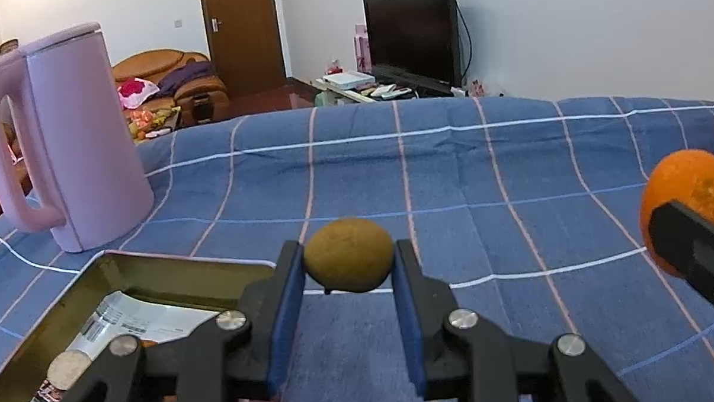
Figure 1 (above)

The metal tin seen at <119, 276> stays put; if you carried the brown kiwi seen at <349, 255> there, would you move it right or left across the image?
left
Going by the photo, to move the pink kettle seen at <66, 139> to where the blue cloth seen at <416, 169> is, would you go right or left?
right
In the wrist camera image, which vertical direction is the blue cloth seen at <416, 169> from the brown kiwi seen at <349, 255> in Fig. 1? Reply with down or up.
up
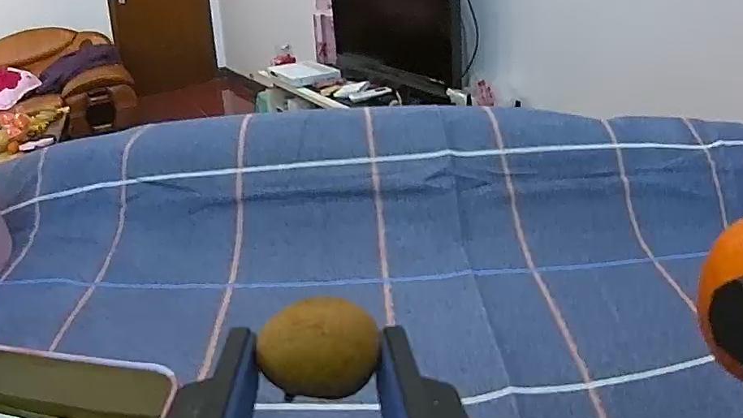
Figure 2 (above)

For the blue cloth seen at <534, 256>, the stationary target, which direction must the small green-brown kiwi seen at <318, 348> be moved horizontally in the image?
right
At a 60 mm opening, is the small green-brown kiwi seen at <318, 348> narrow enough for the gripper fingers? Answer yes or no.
yes
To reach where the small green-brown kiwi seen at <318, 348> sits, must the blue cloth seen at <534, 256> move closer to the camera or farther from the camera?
closer
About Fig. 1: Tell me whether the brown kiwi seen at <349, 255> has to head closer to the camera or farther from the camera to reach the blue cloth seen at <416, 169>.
farther
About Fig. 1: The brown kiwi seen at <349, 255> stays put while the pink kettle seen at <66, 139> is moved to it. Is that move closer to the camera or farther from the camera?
closer
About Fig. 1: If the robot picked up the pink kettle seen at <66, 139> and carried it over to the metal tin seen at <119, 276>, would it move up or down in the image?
down
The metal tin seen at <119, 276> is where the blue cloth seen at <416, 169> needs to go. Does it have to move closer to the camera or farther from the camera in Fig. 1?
closer
